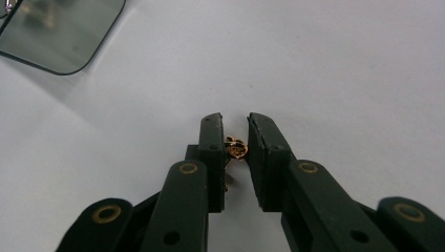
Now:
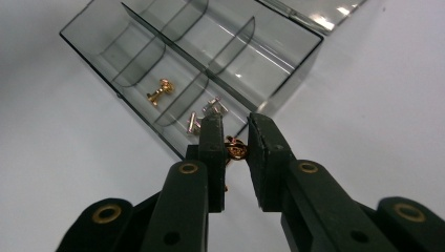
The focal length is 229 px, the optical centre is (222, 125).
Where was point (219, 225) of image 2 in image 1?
[94, 143]
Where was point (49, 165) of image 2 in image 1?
out of view
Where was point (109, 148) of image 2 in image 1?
out of view
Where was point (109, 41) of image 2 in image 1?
out of view
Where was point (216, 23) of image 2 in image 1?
out of view
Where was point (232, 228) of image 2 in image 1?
[111, 143]
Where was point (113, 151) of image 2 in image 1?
out of view
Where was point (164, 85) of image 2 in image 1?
out of view
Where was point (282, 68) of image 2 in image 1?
out of view
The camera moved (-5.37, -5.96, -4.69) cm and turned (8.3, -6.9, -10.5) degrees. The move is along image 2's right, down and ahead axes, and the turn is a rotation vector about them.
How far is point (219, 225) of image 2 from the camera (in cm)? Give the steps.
Same point in image 1: (94, 143)
Lens distortion: small
Without the rotation = (94, 143) rotated by (-8.3, 6.9, 10.5) degrees = (122, 154)
Shift in x = 122 - 219 = -97 px
Pixels from centre = 122 - 222 = -100 px
Depth = (focal length * move right - pixels from centre * move ahead) / shift = (229 * (-5.37) - (-100) * (-4.69)) / (-97) = (-1229.73 - 469) / (-97) = -1698.73 / (-97) = 17.5 cm
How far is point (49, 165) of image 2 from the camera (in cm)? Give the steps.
Same point in image 1: out of view, so can't triangulate
Depth ≈ 21.9 cm
